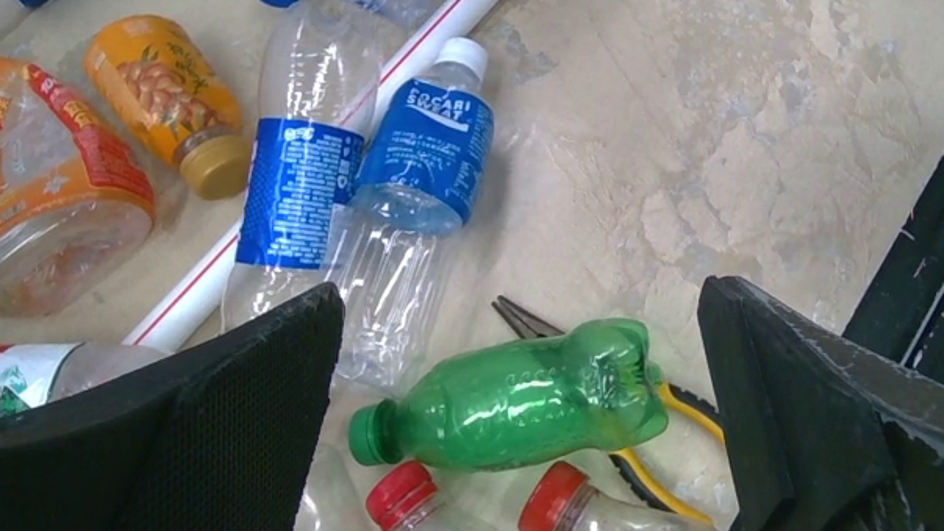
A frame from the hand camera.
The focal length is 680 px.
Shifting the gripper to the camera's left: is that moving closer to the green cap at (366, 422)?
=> yes
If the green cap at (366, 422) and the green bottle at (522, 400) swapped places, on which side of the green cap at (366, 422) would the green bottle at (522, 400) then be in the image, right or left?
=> left
